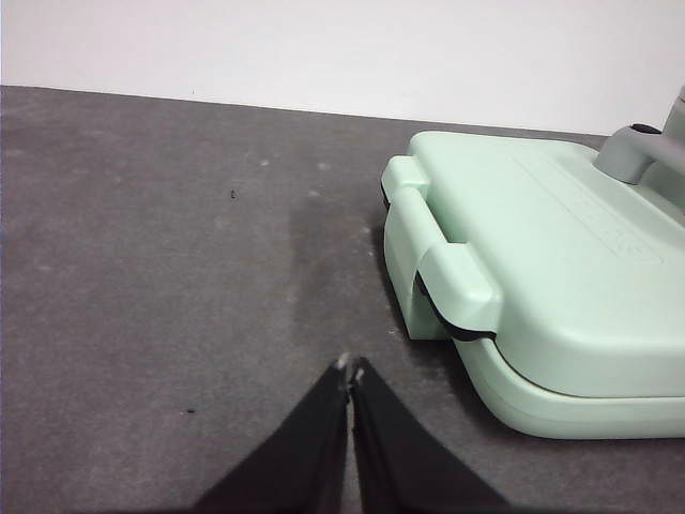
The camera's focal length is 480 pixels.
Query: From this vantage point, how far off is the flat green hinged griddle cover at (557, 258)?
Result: 0.245 metres
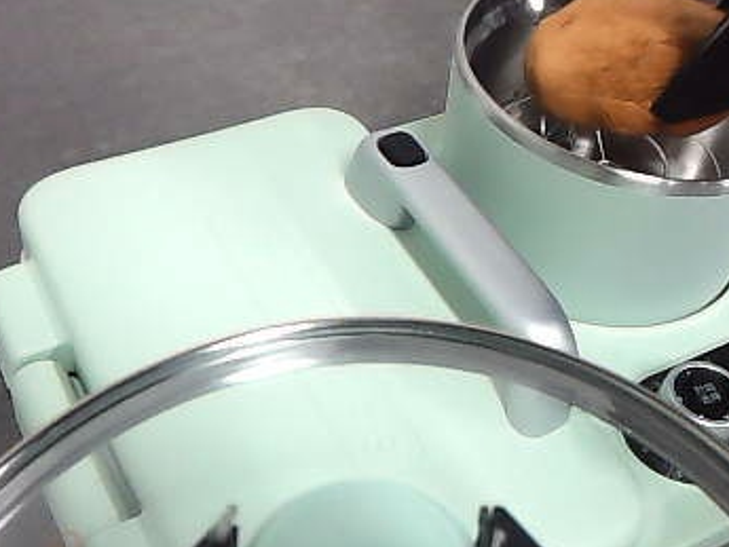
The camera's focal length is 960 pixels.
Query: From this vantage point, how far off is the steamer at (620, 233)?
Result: 0.383 metres
